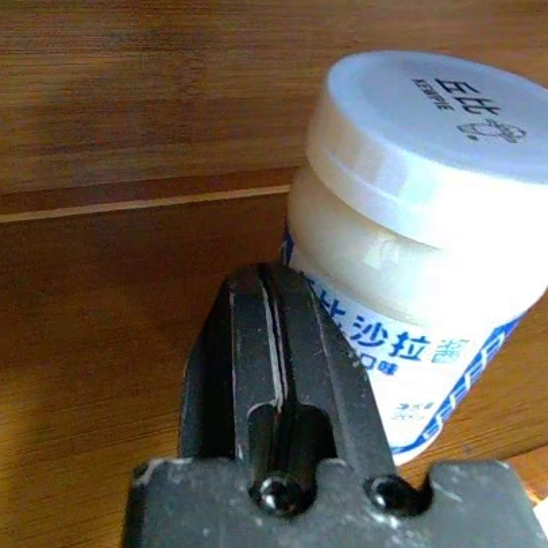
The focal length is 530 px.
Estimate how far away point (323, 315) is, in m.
0.084
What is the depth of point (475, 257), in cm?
8.4
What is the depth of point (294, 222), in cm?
9.7
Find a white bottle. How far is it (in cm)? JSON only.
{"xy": [443, 192], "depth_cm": 7.6}
